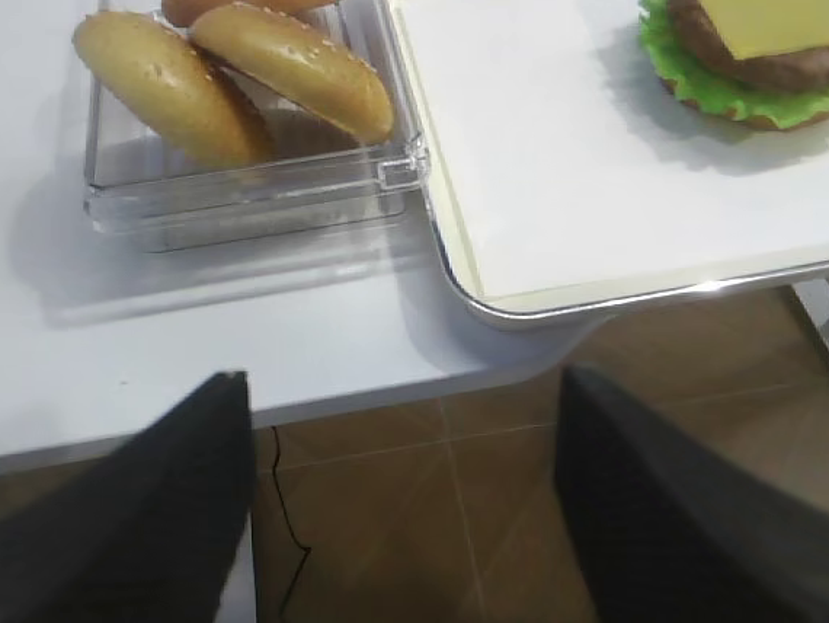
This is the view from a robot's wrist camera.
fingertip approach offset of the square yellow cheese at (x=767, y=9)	214 millimeters
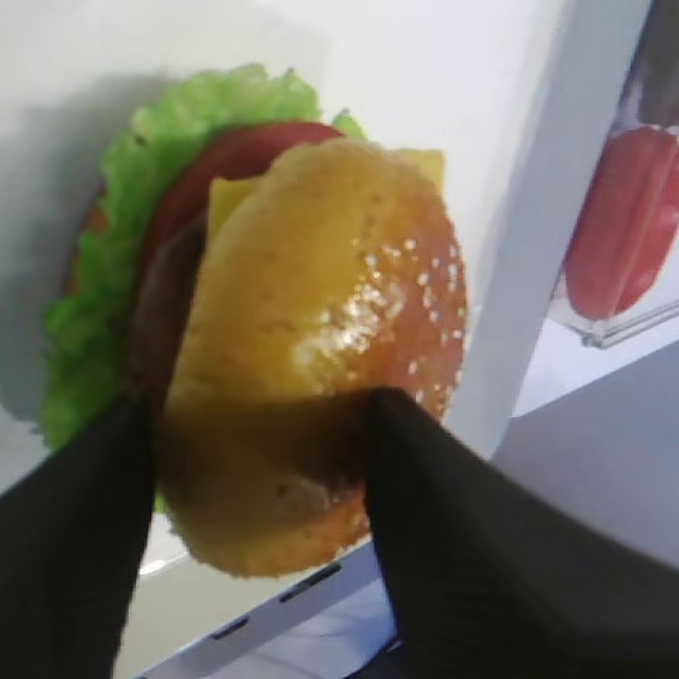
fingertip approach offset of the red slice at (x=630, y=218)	163 millimeters
